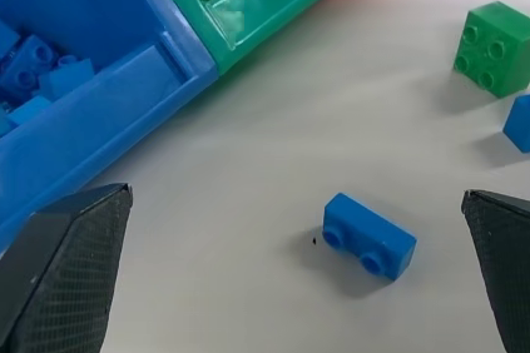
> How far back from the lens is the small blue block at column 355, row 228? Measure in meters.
0.172 meters
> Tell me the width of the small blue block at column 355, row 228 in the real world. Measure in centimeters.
1.7 centimeters
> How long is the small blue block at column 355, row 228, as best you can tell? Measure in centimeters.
3.3 centimeters
